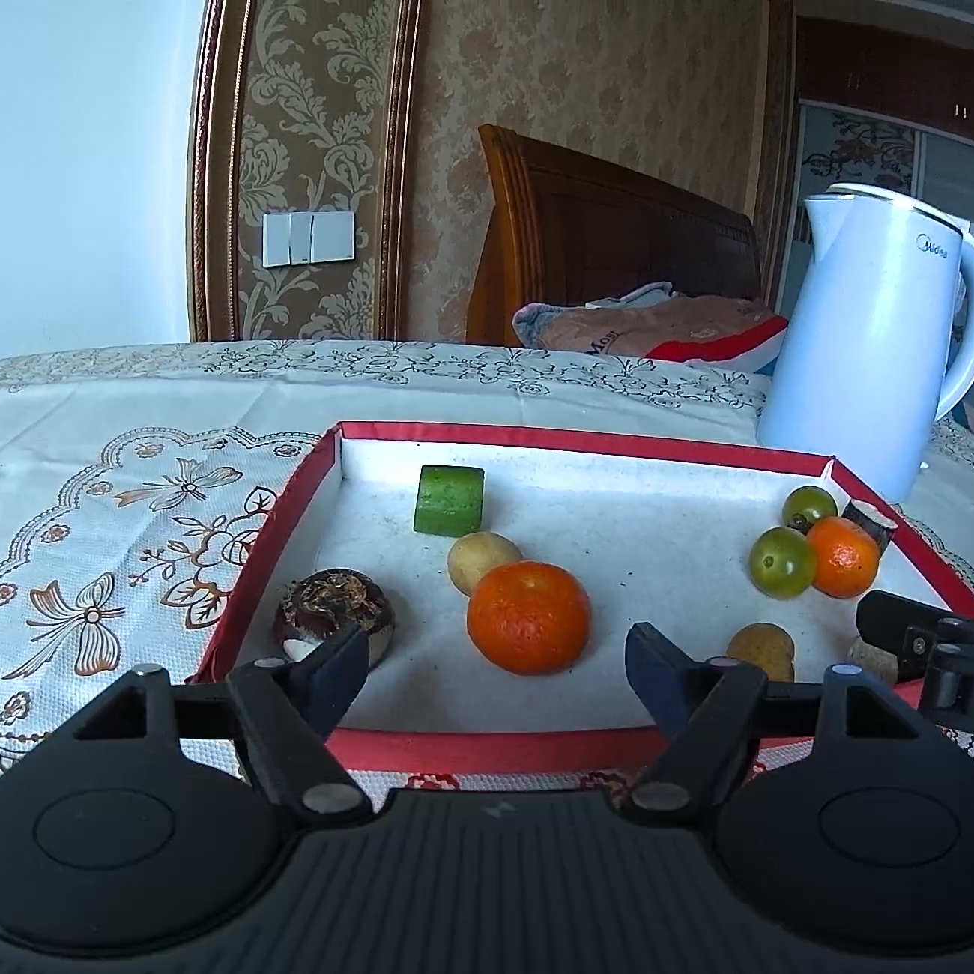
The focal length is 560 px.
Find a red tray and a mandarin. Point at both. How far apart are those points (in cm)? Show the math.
Red tray: at (255, 554), depth: about 19.0 cm
Mandarin: at (527, 617), depth: about 18.3 cm
Offset across the image: about 9.9 cm
Depth offset = 19.0 - 18.3 = 0.7 cm
Total distance = sqrt(offset across the image^2 + depth offset^2) = sqrt(9.9^2 + 0.7^2) = 9.9 cm
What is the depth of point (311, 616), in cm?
17.7
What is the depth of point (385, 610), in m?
0.189
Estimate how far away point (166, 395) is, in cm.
40.7
